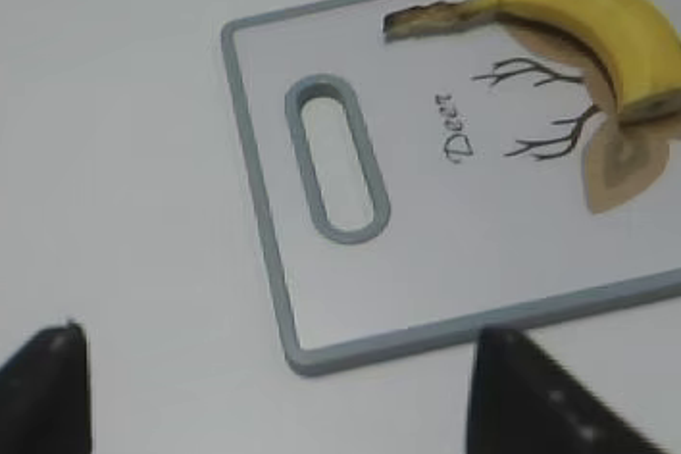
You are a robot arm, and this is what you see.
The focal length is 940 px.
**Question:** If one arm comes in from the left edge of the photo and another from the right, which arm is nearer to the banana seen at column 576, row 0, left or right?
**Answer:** Right

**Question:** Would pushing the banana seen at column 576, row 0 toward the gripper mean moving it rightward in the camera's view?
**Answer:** No

